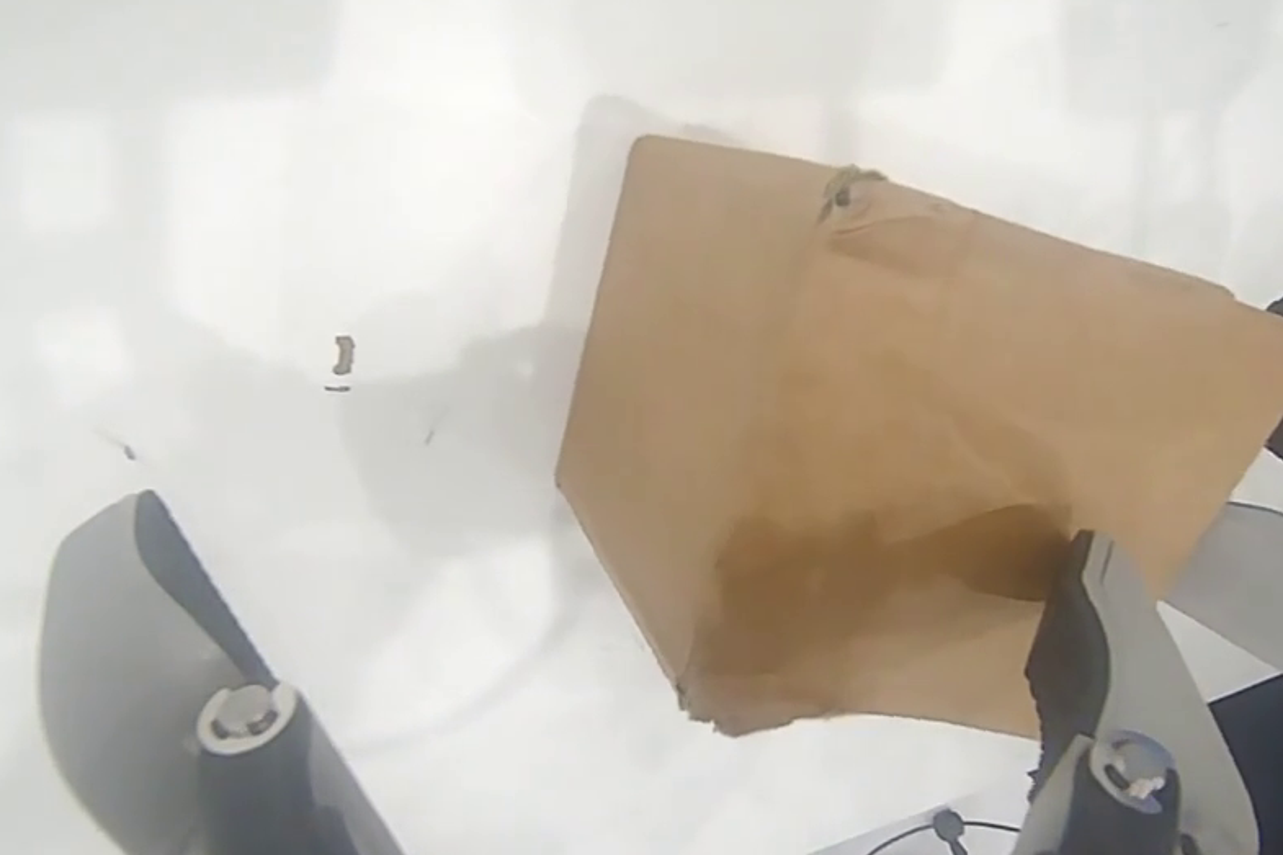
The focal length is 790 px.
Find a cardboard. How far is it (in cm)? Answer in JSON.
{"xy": [850, 402], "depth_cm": 10.1}
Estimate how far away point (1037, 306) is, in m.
0.099
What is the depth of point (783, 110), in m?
0.166
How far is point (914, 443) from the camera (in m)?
0.105
